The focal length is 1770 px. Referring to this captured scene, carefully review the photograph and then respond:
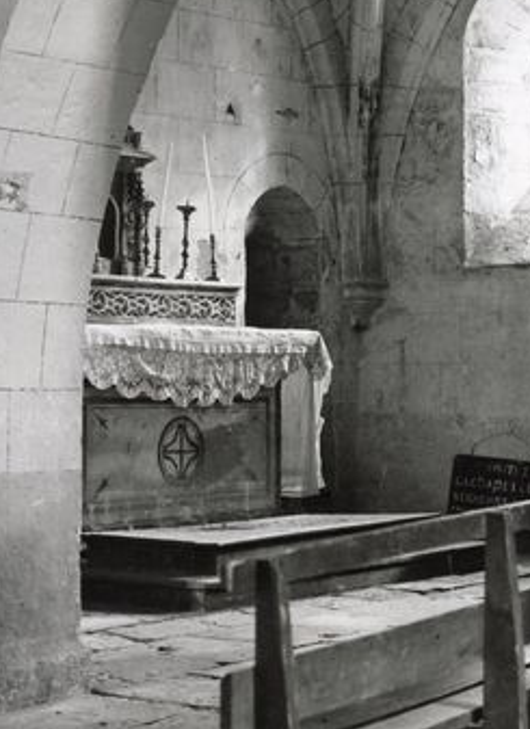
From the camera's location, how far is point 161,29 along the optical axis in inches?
264

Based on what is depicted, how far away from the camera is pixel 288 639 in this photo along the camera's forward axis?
3.33 meters

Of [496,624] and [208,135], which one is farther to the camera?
[208,135]

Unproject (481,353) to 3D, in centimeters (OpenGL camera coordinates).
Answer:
(152, 8, -1240)

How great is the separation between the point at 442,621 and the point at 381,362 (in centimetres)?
913

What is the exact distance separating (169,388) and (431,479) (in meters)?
3.58

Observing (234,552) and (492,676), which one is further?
(234,552)

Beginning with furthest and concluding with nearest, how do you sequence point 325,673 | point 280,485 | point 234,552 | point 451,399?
point 451,399, point 280,485, point 234,552, point 325,673

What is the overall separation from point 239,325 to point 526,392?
7.62 ft

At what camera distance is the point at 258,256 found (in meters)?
13.4

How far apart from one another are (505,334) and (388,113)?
186 cm

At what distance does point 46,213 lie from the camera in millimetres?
6697

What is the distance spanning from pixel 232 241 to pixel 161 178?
2.48 feet

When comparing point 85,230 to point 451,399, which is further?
point 451,399

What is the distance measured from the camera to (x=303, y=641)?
766cm

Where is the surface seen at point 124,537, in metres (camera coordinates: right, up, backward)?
(-0.70, -0.86, -8.97)

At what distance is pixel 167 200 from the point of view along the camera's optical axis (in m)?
11.8

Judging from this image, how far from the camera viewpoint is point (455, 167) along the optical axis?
12.5 m

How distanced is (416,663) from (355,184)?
9.33 metres

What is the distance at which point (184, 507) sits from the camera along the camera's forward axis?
986 centimetres

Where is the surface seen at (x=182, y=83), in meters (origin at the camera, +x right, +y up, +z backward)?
(-0.56, 1.91, -11.97)

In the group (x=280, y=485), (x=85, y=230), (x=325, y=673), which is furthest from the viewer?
(x=280, y=485)

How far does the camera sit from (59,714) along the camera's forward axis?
645 centimetres
